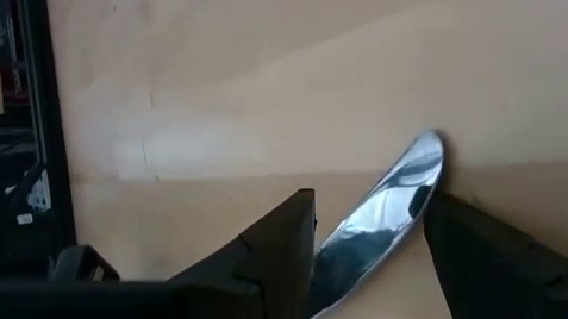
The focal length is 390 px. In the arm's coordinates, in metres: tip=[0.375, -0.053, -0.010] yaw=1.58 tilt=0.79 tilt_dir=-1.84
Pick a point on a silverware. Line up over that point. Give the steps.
Silverware: pixel (351, 254)
Spot straight below the gripper: (376, 199)
Offset right in the image ≈ -0.004 m
Offset up in the image ≈ -0.015 m
Image right, in the arm's axes = (cos(yaw), sin(yaw)) = (cos(1.58), sin(1.58)) = (-0.009, 1.000)
Image up, in the arm's axes = (-sin(yaw), cos(yaw)) = (-1.000, -0.009)
Move = offset right × image right + offset up × image up = -0.004 × (-0.009, 1.000) + (-0.015) × (-1.000, -0.009) = (0.015, -0.004) m
New position = tip + move = (0.375, -0.053) + (0.015, -0.004) = (0.390, -0.057) m
Distance to move = √(0.015² + (-0.004)²) = 0.016 m
Lined up before moving (within 0.02 m)? 0.016 < 0.02, so yes
